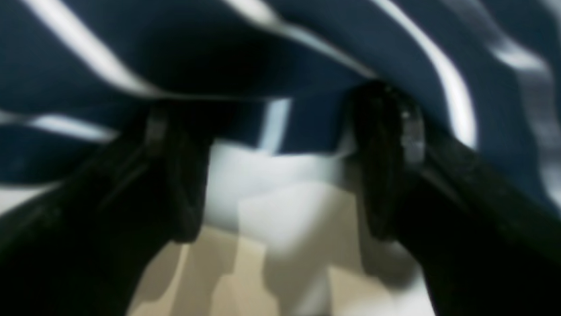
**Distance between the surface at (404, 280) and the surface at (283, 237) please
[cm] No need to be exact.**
5

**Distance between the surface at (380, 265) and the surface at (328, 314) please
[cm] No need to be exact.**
3

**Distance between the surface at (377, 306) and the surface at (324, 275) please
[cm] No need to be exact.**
2

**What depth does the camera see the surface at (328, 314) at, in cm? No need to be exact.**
14

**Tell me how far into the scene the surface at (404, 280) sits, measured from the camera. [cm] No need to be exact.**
14

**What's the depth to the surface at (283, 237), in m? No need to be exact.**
0.14

